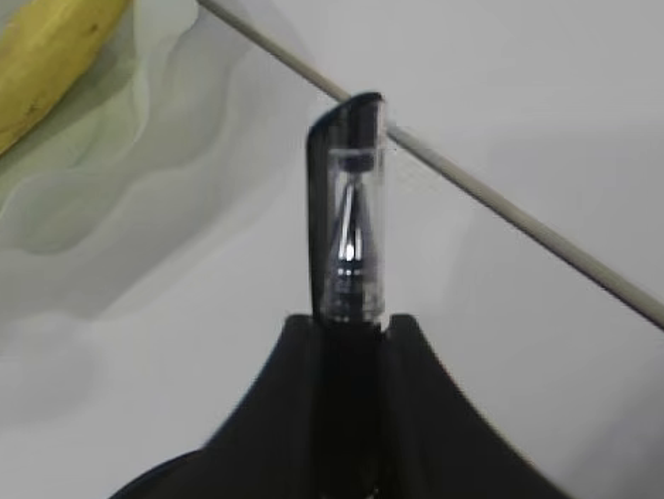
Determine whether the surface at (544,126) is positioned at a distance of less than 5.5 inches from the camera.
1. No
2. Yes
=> 1
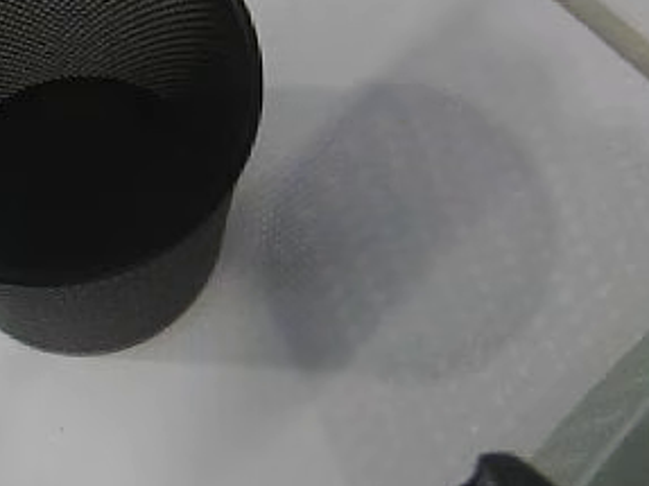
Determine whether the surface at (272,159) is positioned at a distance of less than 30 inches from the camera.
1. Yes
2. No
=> 1
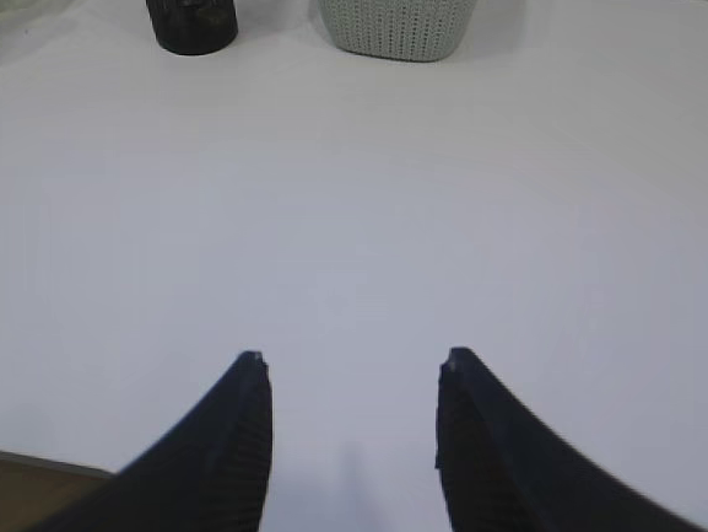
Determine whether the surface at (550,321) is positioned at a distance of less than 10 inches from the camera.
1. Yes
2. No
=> 2
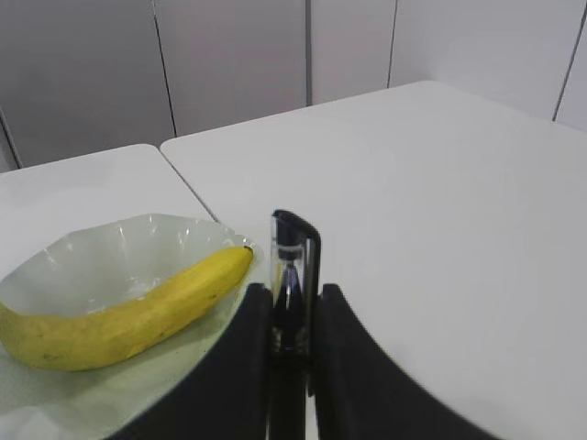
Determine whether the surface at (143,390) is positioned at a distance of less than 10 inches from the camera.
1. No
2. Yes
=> 1
